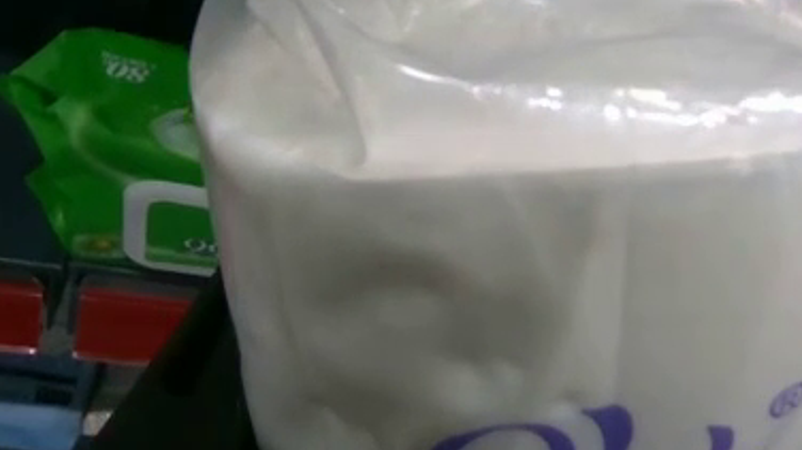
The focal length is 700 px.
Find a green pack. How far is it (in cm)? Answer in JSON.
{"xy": [116, 148], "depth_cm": 27.4}
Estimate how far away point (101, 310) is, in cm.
33.9
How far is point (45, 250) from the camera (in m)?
0.342
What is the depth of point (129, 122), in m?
0.277
